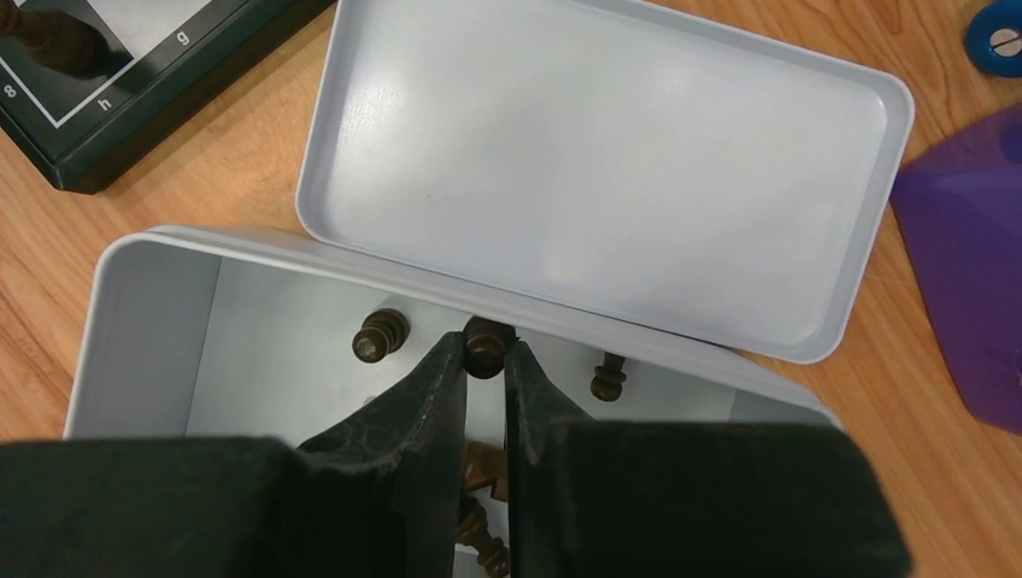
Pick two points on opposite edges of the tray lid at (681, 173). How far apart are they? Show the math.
Physical size: about 19.6 cm
Endpoints: (322, 80), (878, 225)
Size in pixels = sqrt((878 - 322)^2 + (225 - 80)^2) = 575 px
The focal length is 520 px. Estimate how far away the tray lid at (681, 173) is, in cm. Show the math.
Distance = focal length * physical size / size in pixels = 520 * 19.6 / 575 = 17.7 cm
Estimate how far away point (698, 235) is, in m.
0.182
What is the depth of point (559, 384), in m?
0.187
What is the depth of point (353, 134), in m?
0.174
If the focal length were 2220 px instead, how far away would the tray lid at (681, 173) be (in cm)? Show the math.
Distance = focal length * physical size / size in pixels = 2220 * 19.6 / 575 = 75.7 cm
